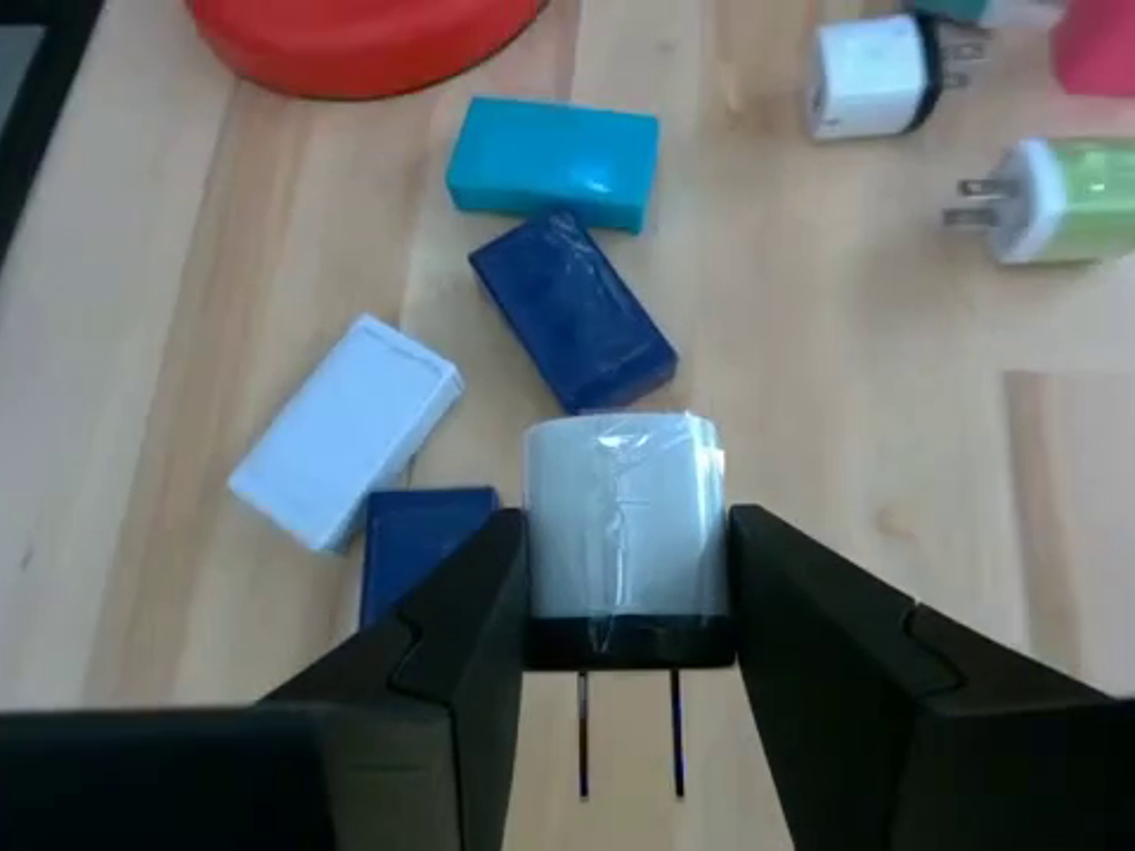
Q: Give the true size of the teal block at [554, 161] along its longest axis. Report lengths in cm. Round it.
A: 6 centimeters
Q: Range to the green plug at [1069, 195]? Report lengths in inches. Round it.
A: 8 inches
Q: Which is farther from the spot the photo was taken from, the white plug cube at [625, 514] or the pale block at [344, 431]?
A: The pale block
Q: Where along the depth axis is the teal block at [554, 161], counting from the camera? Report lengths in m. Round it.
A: 0.24 meters
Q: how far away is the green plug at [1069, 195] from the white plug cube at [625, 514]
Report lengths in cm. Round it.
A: 18 centimeters
